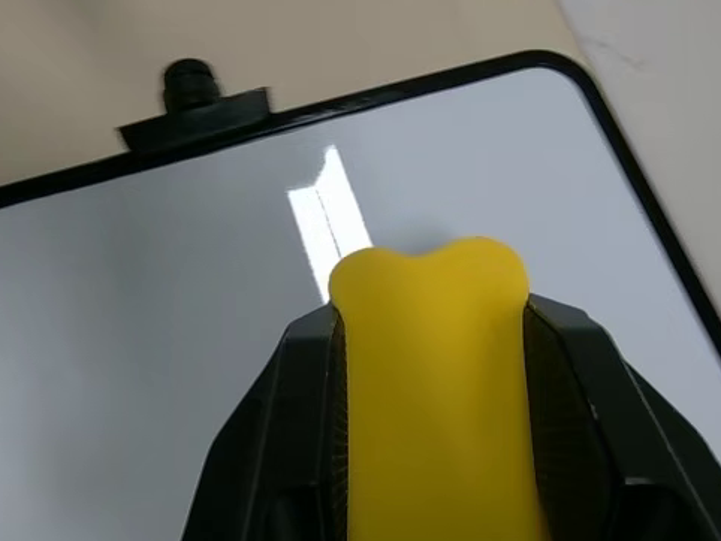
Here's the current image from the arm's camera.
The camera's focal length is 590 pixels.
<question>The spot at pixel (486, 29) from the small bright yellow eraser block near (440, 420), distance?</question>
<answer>11.5 centimetres</answer>
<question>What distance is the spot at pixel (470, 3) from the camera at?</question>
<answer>16.2 centimetres</answer>
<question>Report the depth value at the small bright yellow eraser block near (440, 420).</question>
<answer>8.4 centimetres</answer>
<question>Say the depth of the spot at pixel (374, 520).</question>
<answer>7.9 centimetres</answer>
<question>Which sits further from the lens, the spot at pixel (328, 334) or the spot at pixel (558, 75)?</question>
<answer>the spot at pixel (558, 75)</answer>
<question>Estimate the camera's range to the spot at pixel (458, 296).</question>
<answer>9.3 centimetres</answer>
